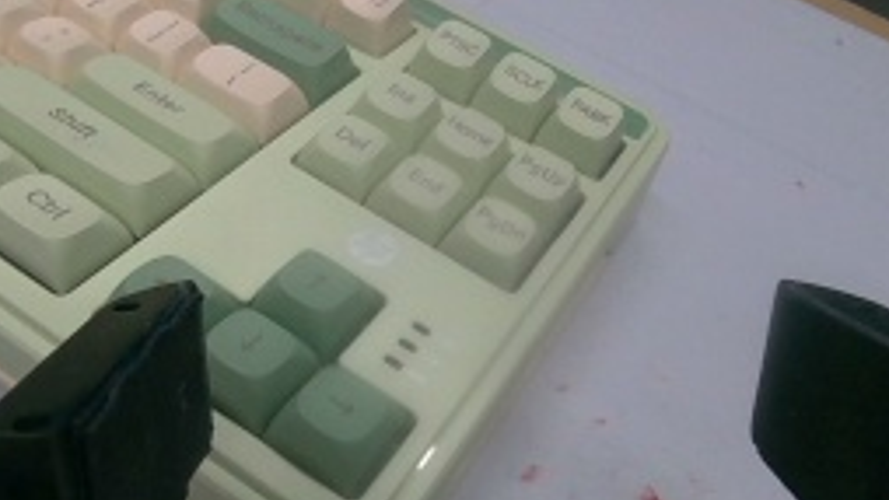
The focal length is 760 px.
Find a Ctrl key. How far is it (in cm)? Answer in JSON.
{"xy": [43, 225], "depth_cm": 13.7}
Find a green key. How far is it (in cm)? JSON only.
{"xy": [250, 22], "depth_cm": 18.5}
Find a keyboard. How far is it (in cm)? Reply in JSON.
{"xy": [75, 96], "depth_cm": 16.6}
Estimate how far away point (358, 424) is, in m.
0.125
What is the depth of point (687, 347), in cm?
19.8
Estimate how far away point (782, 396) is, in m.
0.094
